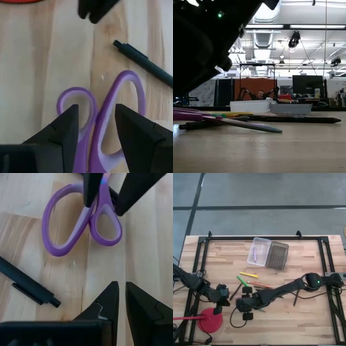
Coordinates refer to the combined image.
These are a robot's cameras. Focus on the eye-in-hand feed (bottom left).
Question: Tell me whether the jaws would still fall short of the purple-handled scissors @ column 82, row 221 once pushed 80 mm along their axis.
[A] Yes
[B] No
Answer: [B] No

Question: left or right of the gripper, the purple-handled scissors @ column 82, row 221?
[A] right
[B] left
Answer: [B] left

